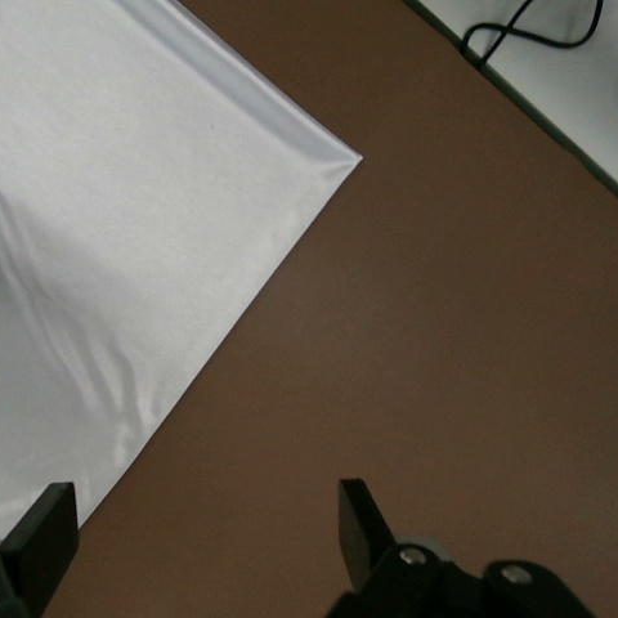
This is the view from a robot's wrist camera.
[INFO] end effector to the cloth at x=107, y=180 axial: 38cm
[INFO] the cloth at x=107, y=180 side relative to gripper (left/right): left
